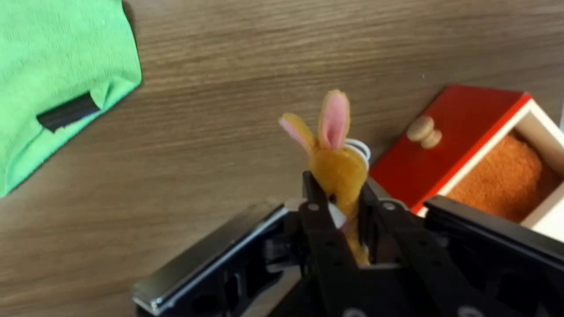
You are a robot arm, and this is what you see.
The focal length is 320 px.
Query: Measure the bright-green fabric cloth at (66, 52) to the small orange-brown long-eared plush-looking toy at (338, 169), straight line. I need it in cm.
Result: Around 25.1 centimeters.
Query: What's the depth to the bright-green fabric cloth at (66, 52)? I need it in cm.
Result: Its depth is about 26.5 centimeters.
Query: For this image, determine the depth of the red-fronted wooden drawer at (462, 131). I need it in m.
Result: About 0.251 meters from the camera.
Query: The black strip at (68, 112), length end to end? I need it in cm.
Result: Best guess, 4.9 centimeters.
